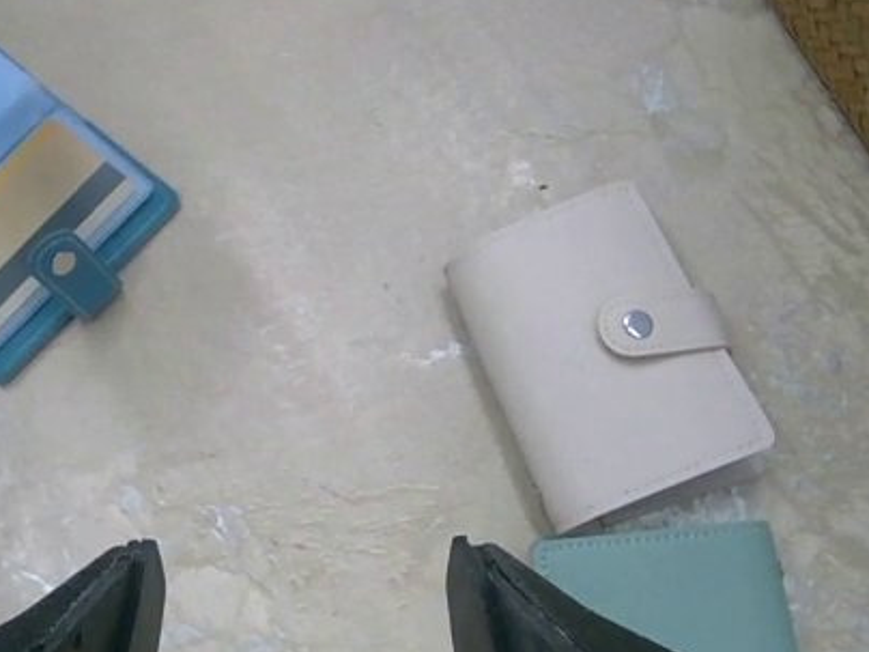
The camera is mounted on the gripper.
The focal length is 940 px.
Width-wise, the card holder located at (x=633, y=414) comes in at 3.1 inches.
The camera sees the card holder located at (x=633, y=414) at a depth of 11.9 inches.
